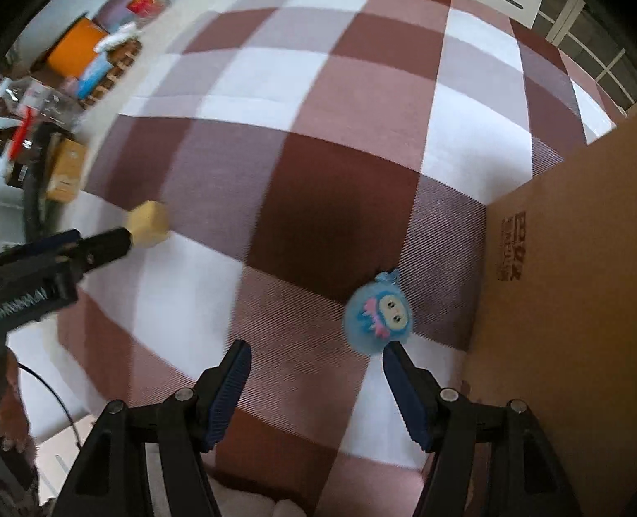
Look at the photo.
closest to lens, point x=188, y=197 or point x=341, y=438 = point x=341, y=438
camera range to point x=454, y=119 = 174 mm
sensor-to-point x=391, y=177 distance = 168 mm
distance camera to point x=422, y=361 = 152 mm
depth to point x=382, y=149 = 170 mm
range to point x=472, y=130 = 172 mm
